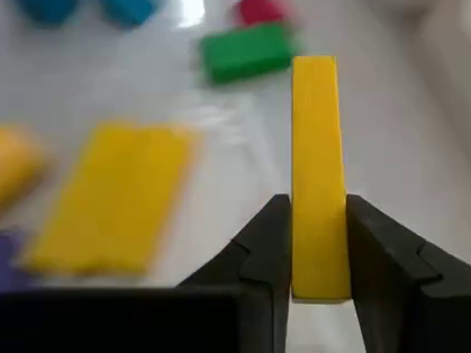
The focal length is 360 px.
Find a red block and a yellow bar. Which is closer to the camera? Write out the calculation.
Red block: at (260, 6), depth ~ 23.9 cm
Yellow bar: at (319, 255), depth ~ 8.6 cm
Compare the depths: 8.6 < 23.9
Closer to the camera: yellow bar
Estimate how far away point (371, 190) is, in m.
0.20
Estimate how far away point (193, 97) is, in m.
0.22
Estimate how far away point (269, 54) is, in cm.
22.2
